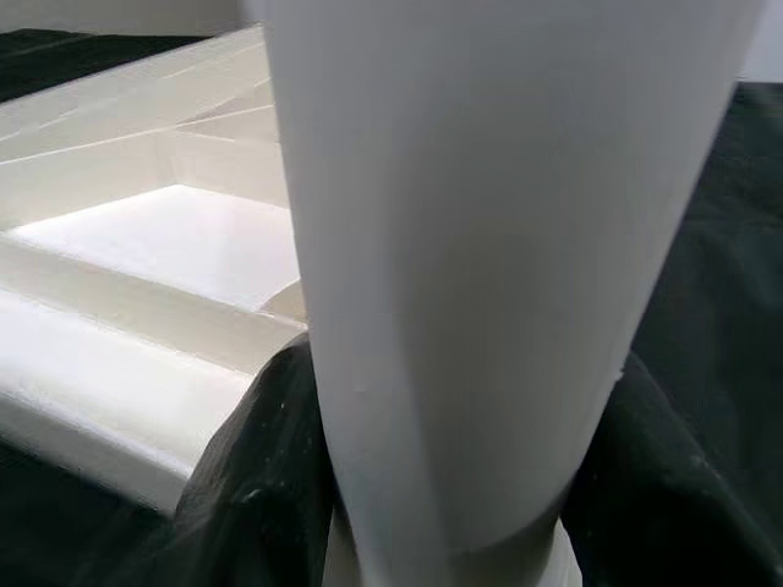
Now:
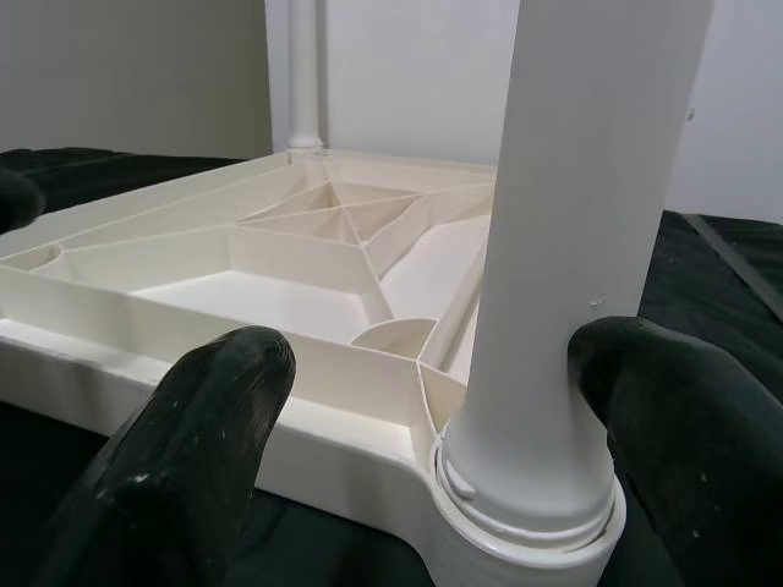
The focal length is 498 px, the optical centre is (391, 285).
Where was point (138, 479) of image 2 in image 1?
on the gripper
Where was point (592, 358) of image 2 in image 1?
on the gripper
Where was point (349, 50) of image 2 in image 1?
out of view
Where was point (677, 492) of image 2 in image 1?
on the gripper
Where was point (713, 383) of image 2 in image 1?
on the gripper
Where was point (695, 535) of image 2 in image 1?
on the gripper
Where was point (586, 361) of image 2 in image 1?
on the gripper
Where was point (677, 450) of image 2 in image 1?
on the gripper
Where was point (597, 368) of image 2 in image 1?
on the gripper
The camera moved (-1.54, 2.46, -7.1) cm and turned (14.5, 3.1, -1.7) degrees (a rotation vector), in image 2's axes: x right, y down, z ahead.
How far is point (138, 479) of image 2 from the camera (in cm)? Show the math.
Match in image 1: it moves with the camera, so can't triangulate
Depth ~ 5.6 cm
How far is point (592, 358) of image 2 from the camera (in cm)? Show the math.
Match in image 1: it moves with the camera, so can't triangulate
Depth ~ 9.2 cm
